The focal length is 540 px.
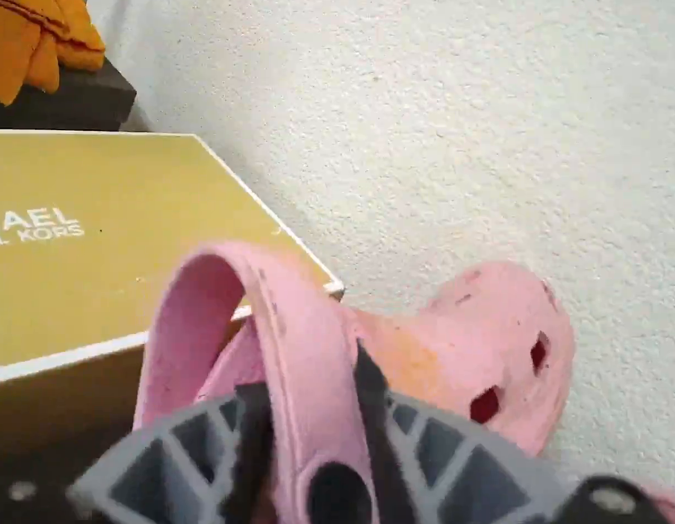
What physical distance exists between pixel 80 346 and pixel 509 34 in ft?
0.805

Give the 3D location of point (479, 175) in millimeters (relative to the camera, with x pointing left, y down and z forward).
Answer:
(-77, -46, 287)

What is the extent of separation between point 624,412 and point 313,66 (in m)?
0.276

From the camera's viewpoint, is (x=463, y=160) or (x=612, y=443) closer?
(x=612, y=443)

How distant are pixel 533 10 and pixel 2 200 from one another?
10.33 inches

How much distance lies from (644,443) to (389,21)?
0.869 ft

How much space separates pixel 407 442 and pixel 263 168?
32.5cm

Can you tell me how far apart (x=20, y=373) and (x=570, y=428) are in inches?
9.69

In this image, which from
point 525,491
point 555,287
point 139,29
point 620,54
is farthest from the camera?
point 139,29

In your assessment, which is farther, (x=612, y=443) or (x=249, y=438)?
(x=612, y=443)

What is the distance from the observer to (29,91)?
1.058 ft

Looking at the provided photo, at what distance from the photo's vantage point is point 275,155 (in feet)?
1.269

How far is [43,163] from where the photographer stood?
0.782 ft

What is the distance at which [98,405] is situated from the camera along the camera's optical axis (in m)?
0.185

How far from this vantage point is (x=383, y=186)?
32.8cm

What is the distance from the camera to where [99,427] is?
193 mm

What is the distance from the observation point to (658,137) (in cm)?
22.9

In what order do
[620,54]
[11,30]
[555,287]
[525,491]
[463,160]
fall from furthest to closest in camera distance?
[11,30]
[463,160]
[555,287]
[620,54]
[525,491]

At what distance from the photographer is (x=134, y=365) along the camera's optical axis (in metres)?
0.186

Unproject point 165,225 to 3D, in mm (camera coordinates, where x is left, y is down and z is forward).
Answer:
(79, -17, 244)

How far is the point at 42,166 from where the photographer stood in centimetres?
23.6

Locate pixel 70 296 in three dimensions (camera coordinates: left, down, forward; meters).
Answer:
(0.095, 0.013, 0.185)
